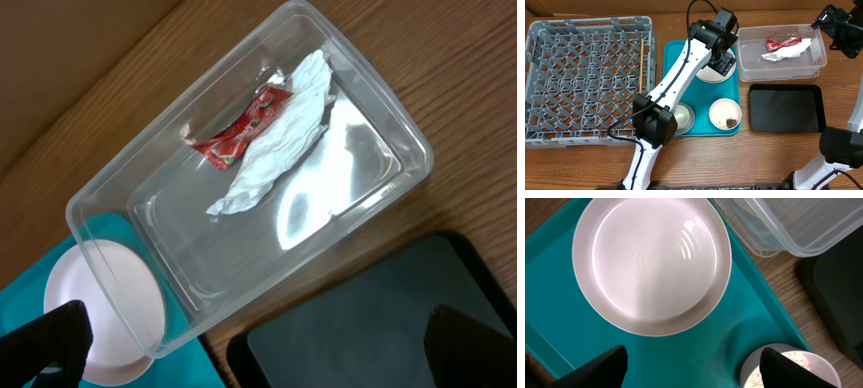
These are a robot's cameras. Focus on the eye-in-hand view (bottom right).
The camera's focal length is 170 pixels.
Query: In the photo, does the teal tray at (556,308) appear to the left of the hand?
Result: yes
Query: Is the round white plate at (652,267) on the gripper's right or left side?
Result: Easy: left.
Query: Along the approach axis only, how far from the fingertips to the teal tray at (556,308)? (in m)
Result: 0.133 metres in the pointing direction.
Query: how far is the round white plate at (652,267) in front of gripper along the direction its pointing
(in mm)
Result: Close to 134 millimetres.
